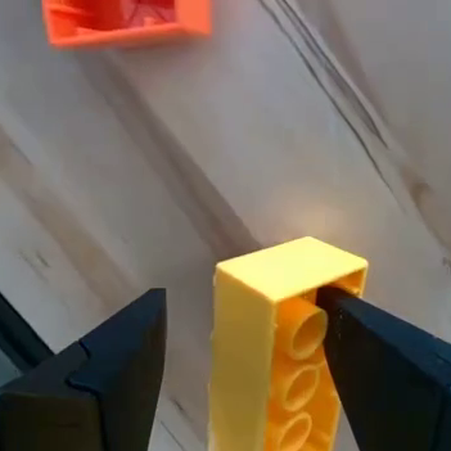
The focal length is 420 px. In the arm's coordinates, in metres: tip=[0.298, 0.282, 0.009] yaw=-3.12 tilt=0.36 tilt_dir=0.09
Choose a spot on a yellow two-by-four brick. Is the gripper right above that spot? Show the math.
Yellow two-by-four brick: at (285, 339)
Going straight down, the gripper lands at: (249, 302)
Gap right in the image ≈ 0.012 m
Gap up in the image ≈ 0.003 m
Image right, in the arm's axes = (cos(yaw), sin(yaw)) = (cos(-3.12), sin(-3.12)) = (-1.000, -0.022)
Image up, in the arm's axes = (-sin(yaw), cos(yaw)) = (0.022, -1.000)
Move = gap right * image right + gap up * image up = 0.012 * (-1.000, -0.022) + 0.003 * (0.022, -1.000) = (-0.012, -0.003) m
New position = tip + move = (0.298, 0.282) + (-0.012, -0.003) = (0.286, 0.279) m
Length of the move = sqrt((-0.012)^2 + (-0.003)^2) = 0.012 m
Lined up (within 0.02 m)? 0.012 < 0.02, so yes
